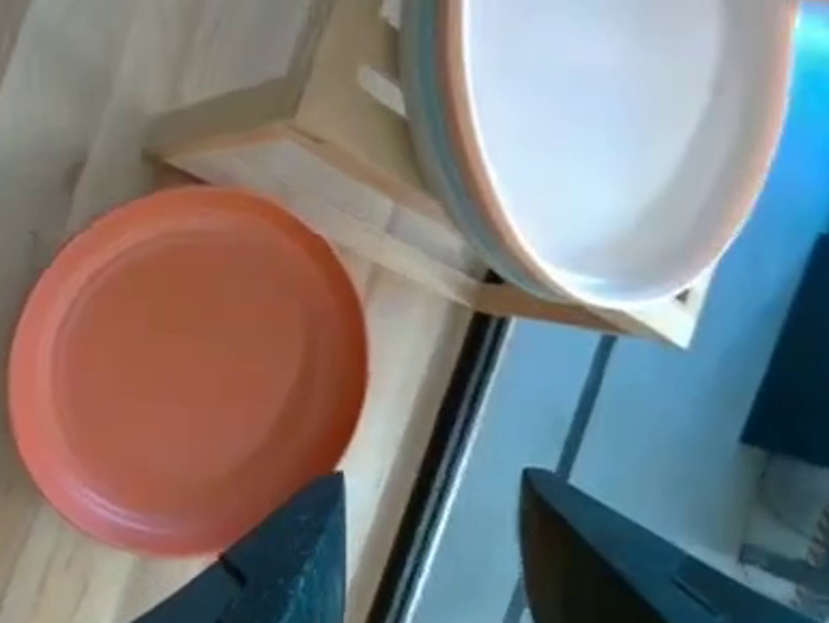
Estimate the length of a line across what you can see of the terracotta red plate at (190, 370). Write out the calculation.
True size ≈ 19.4 cm
Opposite edges: (33, 478), (336, 255)
Size in the image = √((336 - 33)² + (478 - 255)²) = 376 px
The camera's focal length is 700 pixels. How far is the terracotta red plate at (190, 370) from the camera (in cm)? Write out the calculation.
Depth = focal length × true size / size in the image = 700 × 19.4 / 376 = 36.1 cm
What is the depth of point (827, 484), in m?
2.650
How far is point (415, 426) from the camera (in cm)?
49.6
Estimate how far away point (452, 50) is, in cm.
19.9
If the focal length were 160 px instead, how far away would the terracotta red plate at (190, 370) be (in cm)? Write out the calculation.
Depth = focal length × true size / size in the image = 160 × 19.4 / 376 = 8.3 cm
